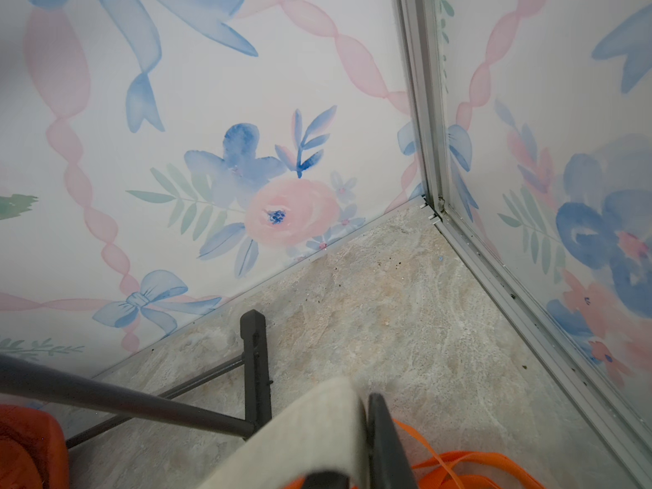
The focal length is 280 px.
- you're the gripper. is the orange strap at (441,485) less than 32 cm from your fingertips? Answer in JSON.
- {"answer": true}
